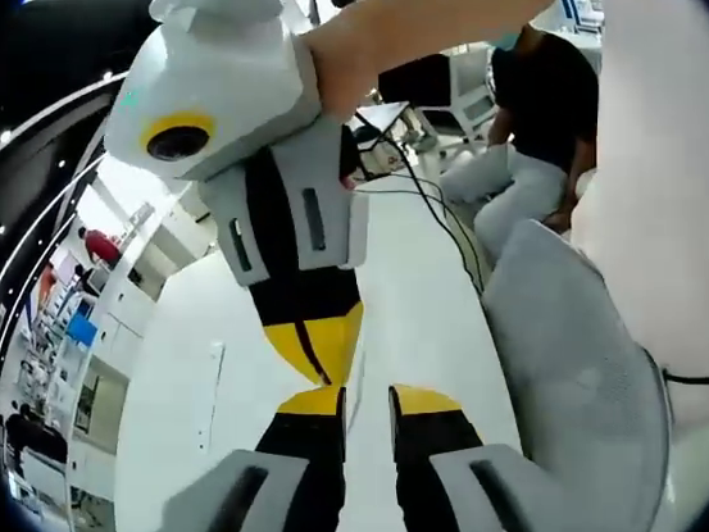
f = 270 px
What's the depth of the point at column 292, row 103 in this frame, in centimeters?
7.8
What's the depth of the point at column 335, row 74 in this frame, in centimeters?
10.9
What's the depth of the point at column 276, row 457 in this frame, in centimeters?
5.9
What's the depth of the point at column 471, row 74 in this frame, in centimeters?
134.1
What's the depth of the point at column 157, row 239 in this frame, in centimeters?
257.8
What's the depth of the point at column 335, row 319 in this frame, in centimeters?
11.4
